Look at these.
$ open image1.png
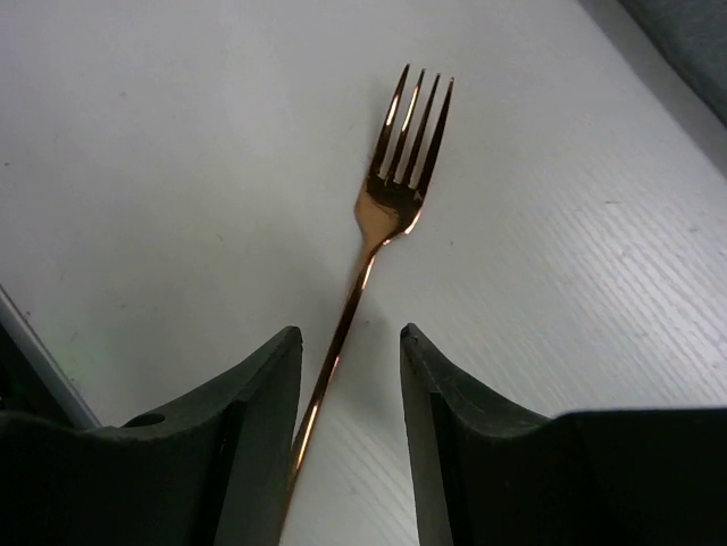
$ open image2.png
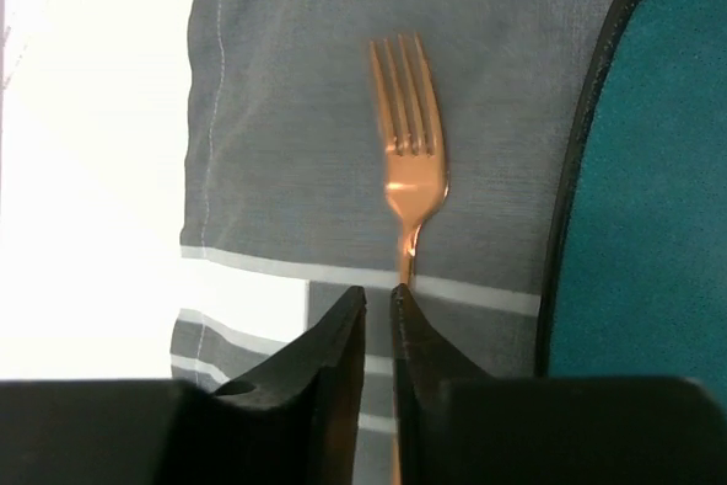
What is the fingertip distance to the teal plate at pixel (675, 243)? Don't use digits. eight centimetres
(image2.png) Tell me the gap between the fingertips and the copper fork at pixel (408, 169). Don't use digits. four centimetres
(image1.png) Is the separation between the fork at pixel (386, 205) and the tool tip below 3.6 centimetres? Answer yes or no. no
